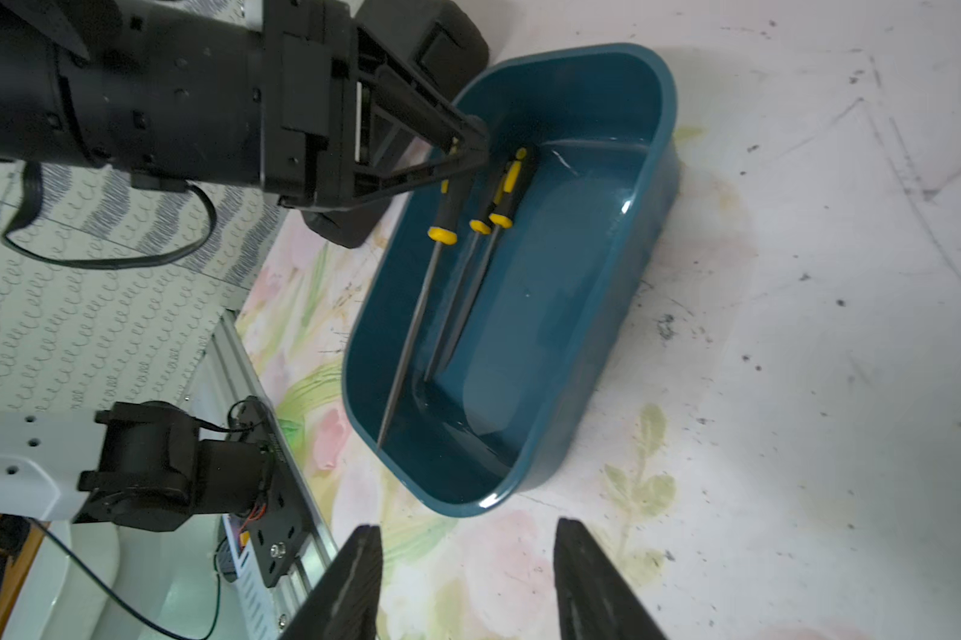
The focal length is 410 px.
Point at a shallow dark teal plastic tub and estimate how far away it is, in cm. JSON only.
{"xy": [482, 427], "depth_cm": 27.5}
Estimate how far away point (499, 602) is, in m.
0.238
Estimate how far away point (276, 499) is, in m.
0.388
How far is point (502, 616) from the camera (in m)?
0.235
